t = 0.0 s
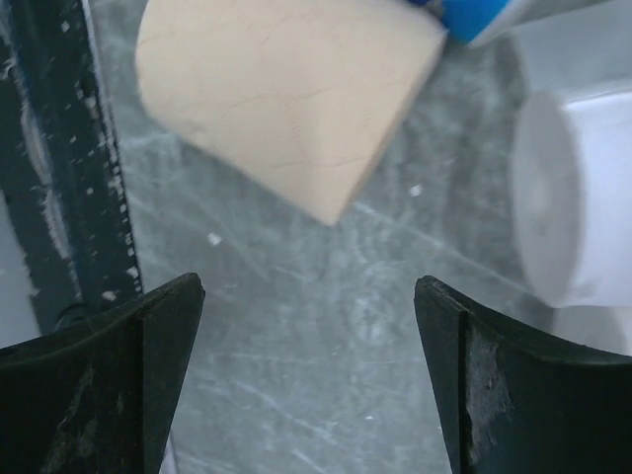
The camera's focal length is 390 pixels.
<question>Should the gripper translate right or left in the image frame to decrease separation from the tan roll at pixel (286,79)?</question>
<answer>Left.</answer>
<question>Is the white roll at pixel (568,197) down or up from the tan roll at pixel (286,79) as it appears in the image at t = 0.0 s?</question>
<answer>Down.</answer>
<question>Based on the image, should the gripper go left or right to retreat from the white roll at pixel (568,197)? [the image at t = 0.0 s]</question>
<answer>Left.</answer>
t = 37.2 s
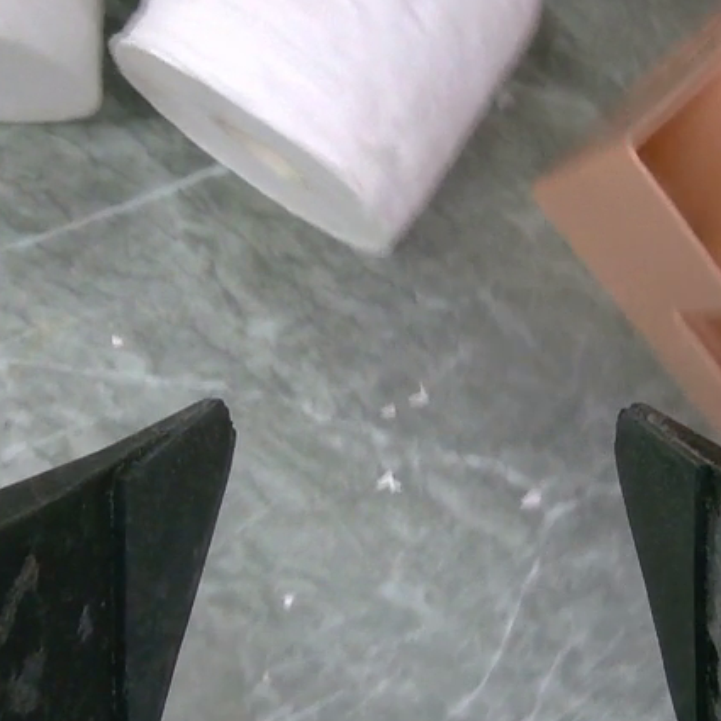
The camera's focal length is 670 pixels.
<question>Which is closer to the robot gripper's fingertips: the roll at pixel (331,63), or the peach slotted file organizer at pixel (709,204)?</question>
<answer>The roll.</answer>
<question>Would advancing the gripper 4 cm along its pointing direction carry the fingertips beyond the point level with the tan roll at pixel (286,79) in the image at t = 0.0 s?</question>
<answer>No.</answer>
